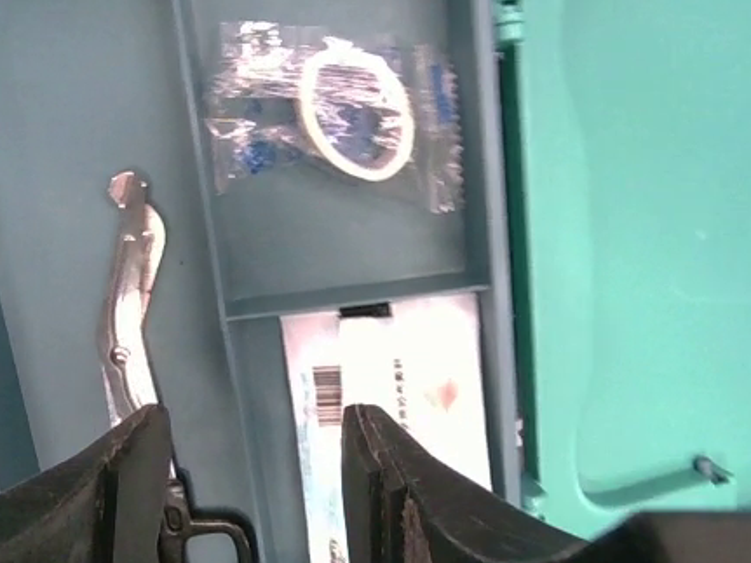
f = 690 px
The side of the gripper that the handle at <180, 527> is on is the left.
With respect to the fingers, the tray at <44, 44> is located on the left.
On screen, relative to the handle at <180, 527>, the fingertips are higher.
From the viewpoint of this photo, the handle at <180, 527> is 8.9 inches away.
